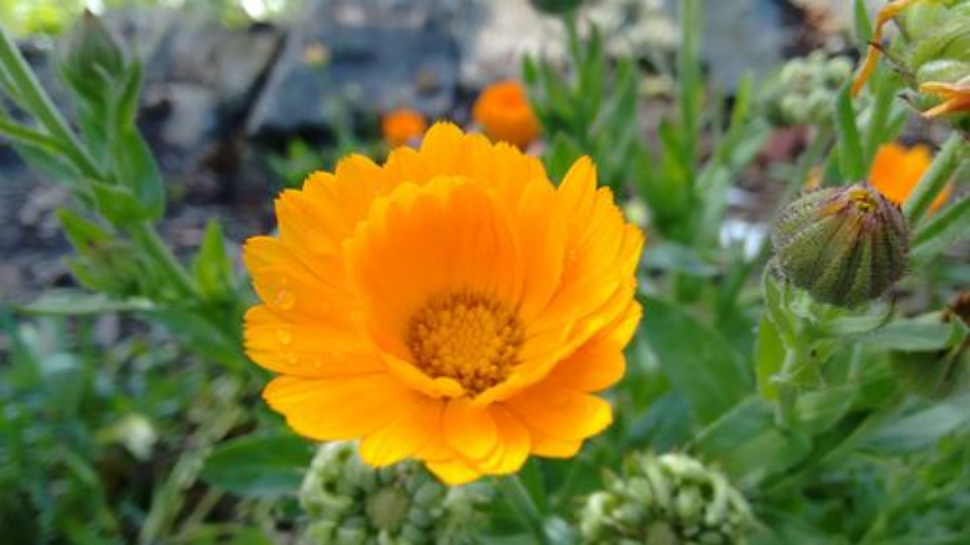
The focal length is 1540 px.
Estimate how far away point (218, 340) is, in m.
0.316
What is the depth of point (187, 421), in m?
0.394
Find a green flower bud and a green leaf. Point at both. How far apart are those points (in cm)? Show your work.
Green flower bud: pixel (842, 245), depth ≈ 20.3 cm
Green leaf: pixel (80, 303), depth ≈ 29.5 cm
Gap in the image plane ≈ 12.5 cm
Depth gap = 29.5 − 20.3 = 9.2 cm
Distance = √(gap in the image plane² + depth gap²) = √(12.5² + 9.2²) = 15.5 cm
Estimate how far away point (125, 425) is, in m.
0.373
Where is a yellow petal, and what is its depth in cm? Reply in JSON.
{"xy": [340, 404], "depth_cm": 21.1}
